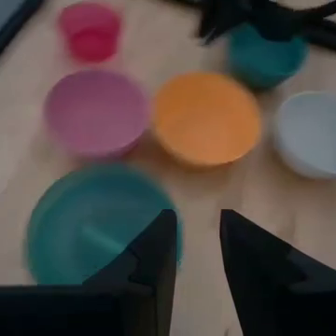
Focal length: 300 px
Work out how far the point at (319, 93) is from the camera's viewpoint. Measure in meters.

0.497 meters.

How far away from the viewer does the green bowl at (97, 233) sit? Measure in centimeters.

39.8 centimeters.

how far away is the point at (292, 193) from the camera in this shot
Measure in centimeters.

48.5 centimeters.

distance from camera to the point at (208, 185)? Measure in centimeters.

47.3 centimeters.

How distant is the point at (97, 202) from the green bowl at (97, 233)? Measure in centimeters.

4.0 centimeters.

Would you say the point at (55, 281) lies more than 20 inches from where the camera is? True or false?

False.

